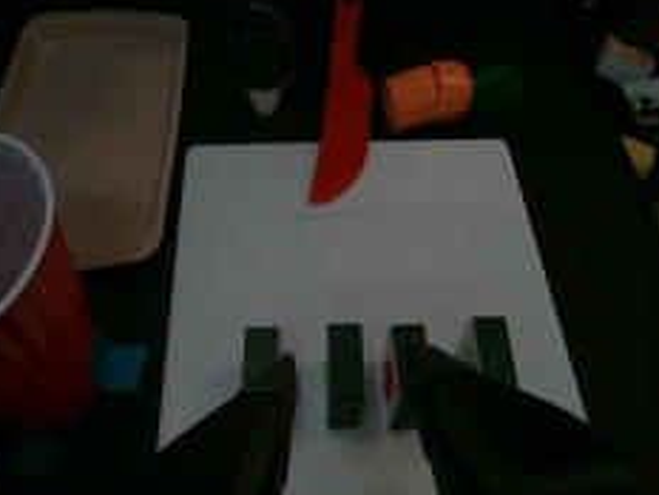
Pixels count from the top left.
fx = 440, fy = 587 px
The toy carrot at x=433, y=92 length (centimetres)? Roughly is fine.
12

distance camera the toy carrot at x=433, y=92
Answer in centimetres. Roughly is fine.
34

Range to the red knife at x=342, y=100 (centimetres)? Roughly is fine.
35

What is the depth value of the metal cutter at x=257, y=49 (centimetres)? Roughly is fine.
38

